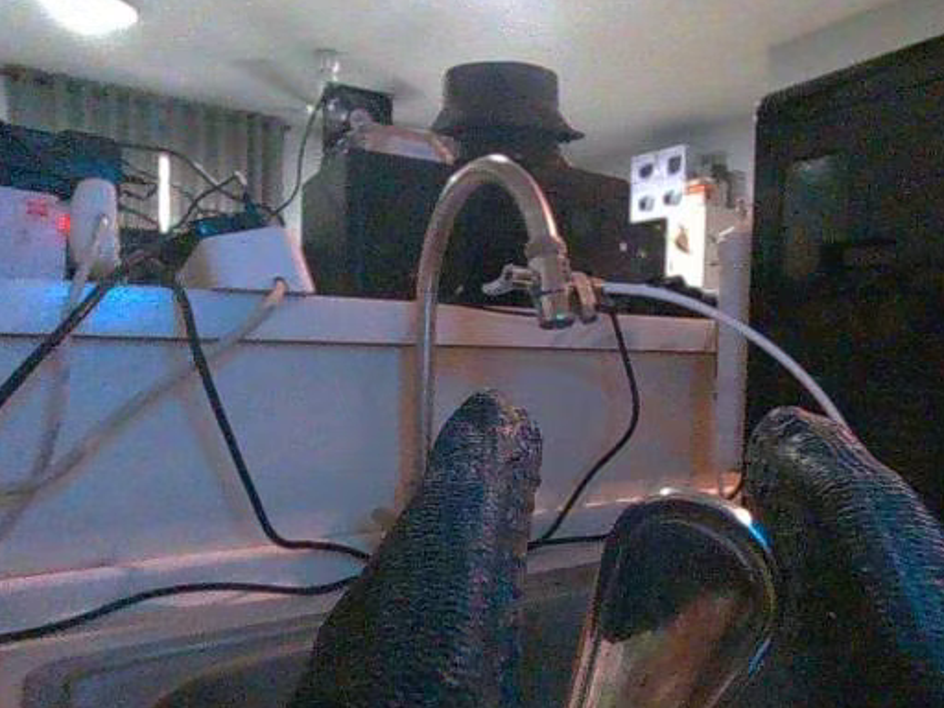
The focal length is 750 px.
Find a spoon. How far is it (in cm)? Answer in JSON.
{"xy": [655, 657], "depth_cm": 9.1}
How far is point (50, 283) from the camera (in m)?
0.451
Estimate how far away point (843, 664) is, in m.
0.068
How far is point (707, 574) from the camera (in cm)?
8.9
